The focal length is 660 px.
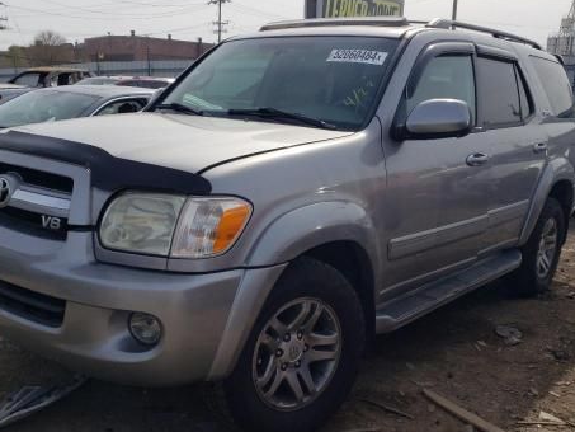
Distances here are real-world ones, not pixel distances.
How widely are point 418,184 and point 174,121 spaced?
4.32ft

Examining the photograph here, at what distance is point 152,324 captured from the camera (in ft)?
7.95

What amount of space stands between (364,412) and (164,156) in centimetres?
166

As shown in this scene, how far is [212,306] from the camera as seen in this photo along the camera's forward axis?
241cm

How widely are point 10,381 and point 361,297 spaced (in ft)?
6.16

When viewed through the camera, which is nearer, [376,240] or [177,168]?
[177,168]

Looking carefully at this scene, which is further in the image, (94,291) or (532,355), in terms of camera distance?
(532,355)

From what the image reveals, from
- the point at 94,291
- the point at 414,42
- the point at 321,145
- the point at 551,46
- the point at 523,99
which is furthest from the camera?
the point at 551,46

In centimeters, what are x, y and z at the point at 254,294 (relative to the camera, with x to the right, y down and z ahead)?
(-13, 30, 252)

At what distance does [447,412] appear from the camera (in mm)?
3394

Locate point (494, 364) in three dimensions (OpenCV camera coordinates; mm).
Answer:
(1249, 895, 4068)

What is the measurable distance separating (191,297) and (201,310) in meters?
0.07

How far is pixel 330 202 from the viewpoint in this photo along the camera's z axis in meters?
2.90

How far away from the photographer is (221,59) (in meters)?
4.26

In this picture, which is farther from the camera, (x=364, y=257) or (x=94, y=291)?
(x=364, y=257)

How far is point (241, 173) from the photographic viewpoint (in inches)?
102

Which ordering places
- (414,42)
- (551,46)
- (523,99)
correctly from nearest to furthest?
1. (414,42)
2. (523,99)
3. (551,46)

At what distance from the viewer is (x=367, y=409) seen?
132 inches

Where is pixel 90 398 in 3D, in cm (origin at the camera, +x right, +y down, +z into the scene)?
(-99, 92, 329)

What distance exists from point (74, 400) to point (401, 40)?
256 cm

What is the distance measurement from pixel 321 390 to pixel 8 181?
166 cm

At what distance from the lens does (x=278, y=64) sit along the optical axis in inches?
151

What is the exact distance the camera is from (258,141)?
294 cm
